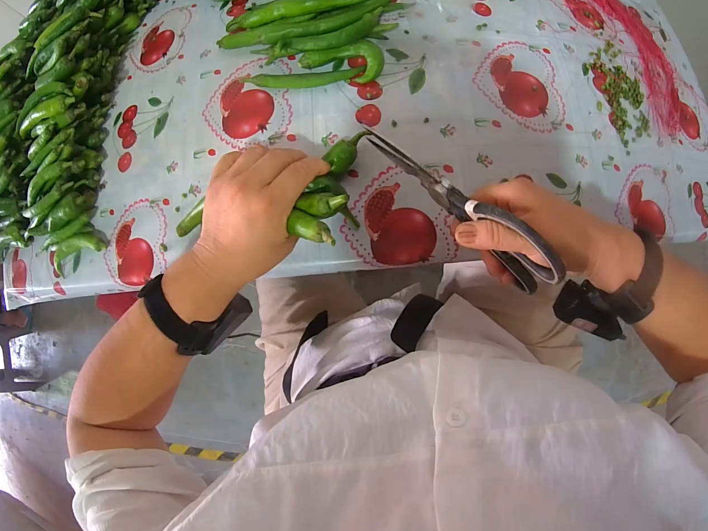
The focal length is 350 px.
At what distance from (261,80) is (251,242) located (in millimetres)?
191

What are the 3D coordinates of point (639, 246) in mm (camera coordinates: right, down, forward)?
(202, -13, 182)

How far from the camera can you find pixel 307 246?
12.57 inches

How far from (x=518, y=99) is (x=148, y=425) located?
0.483 metres

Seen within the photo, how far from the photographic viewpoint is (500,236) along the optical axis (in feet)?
0.703

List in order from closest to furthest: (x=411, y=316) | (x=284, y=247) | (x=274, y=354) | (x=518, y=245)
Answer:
(x=518, y=245) → (x=284, y=247) → (x=411, y=316) → (x=274, y=354)

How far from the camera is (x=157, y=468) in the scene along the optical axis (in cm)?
20.3

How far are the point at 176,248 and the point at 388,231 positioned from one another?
223 mm

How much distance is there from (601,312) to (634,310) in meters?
0.043

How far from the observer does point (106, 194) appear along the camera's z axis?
0.348 m

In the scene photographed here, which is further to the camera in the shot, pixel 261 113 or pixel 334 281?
pixel 334 281

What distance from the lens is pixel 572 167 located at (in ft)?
0.980

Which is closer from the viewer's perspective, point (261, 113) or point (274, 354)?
point (261, 113)

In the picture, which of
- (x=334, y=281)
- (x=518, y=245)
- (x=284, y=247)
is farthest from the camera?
(x=334, y=281)

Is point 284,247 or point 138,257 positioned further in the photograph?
point 138,257

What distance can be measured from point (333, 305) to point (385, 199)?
0.264 meters

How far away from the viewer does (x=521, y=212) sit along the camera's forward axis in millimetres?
226

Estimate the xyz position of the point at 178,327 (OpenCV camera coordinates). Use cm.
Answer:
(-14.1, 5.0, 24.8)

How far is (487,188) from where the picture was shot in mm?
250

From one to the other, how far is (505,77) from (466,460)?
35.8 centimetres

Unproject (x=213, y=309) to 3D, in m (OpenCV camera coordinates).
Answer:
(-0.113, 0.036, 0.260)

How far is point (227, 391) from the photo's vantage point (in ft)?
3.542

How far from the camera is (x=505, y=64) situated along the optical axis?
307 mm
